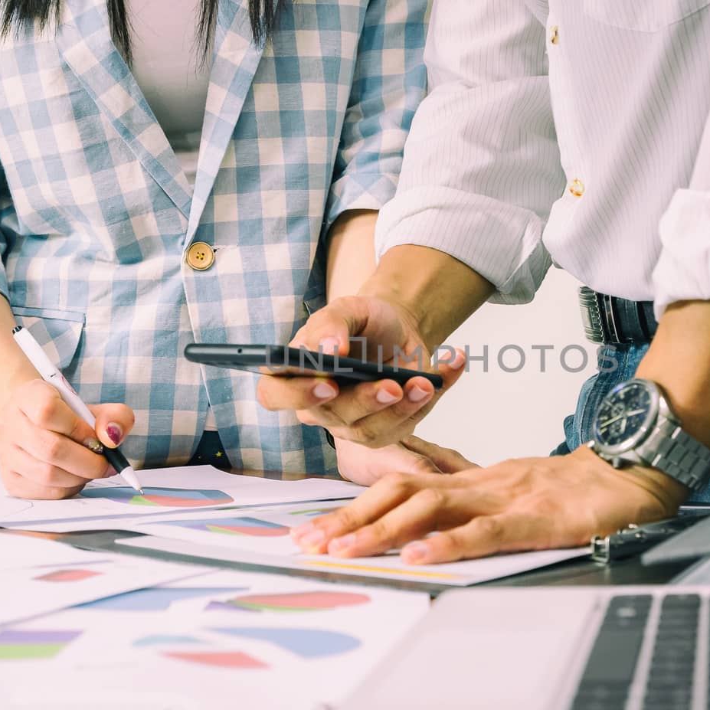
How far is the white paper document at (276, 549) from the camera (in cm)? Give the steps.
Opposite edges: (160, 520), (567, 561)
Physical size ~ 24.6 cm
Size in pixels = sqrt((567 - 160)**2 + (561 - 520)**2) = 409 px
Focal length ~ 900 px
Depth = focal length * physical size / size in pixels = 900 * 24.6 / 409 = 54.1 cm
